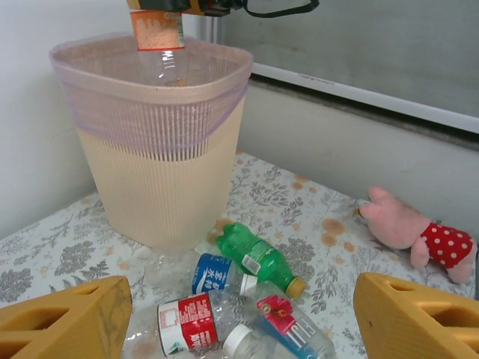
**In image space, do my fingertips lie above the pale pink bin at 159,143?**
no

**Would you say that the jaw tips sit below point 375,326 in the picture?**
no

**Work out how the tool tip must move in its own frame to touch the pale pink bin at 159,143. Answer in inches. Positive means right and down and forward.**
[-4.0, 1.8, 11.0]

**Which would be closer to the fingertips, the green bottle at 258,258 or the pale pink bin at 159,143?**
pale pink bin

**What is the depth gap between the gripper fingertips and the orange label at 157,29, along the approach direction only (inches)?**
12.7

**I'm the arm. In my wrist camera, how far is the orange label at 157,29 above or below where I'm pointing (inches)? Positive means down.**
-3.3

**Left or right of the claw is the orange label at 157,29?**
left

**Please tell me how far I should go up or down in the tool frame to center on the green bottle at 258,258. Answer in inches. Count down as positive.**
9.0

